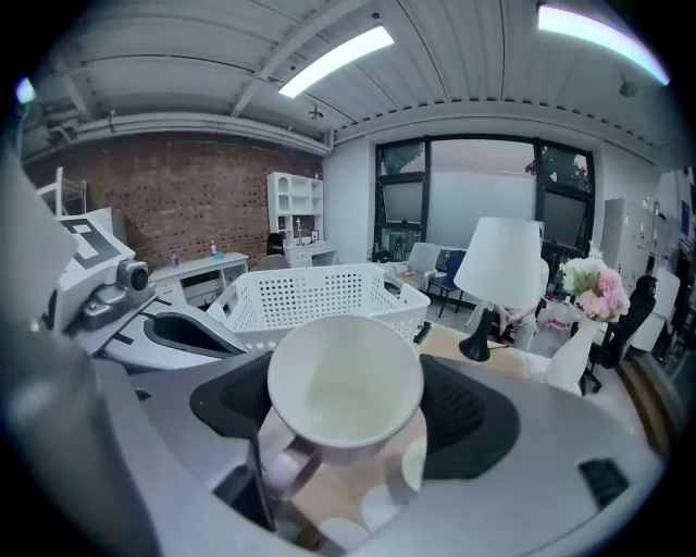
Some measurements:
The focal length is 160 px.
deeper of the surface at 320,288 and the surface at 307,240: The surface at 307,240
the surface at 312,155 minus the surface at 214,202 depth: 101 centimeters
depth reading for the surface at 388,147: 247 centimeters
depth at the surface at 350,262: 321 centimeters
3D dist the surface at 320,288 to the surface at 350,262: 279 centimeters
the surface at 338,124 camera range: 233 centimeters
